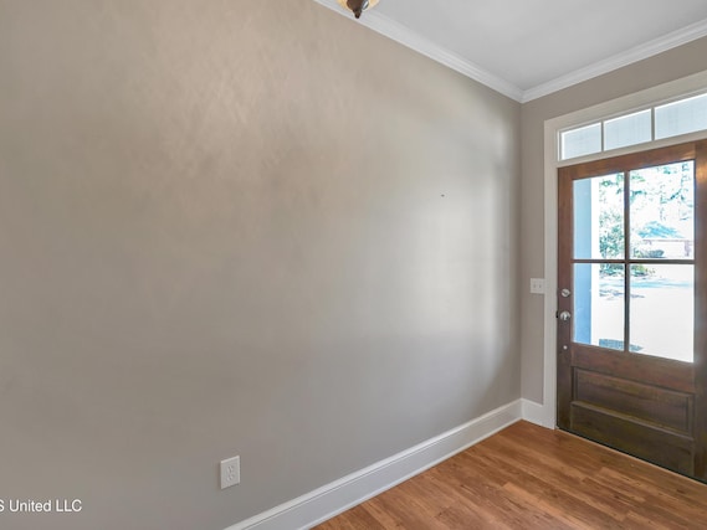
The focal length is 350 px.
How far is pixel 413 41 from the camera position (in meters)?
2.12

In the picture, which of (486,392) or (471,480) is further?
(486,392)

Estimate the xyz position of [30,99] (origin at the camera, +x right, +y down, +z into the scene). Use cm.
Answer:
(-104, -53, 119)

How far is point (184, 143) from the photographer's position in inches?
56.3

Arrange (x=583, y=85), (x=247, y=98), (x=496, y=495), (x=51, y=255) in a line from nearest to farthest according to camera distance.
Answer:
(x=51, y=255) < (x=247, y=98) < (x=496, y=495) < (x=583, y=85)

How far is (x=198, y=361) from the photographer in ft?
4.83

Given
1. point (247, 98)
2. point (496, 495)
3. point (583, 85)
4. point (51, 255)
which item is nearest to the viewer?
point (51, 255)

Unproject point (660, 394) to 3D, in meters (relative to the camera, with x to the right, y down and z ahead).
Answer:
(1.96, 0.82, 2.14)

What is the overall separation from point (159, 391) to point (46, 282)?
1.77 ft

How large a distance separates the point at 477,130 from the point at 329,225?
149 cm

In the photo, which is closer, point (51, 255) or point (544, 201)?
point (51, 255)

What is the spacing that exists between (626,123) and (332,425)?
2.70 metres

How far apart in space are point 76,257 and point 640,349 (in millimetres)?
3065

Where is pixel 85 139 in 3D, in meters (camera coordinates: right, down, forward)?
(-0.93, -0.43, 1.26)

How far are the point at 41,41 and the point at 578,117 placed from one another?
3.01 m

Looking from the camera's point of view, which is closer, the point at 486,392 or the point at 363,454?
the point at 363,454

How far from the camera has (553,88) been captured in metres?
2.65

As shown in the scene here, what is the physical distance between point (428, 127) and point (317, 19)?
0.89 metres

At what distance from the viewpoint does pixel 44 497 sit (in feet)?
3.98

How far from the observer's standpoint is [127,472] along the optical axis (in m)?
1.34

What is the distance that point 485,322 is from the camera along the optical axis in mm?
2607

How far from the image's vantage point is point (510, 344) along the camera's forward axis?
9.18 ft

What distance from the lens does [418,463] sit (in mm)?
2177
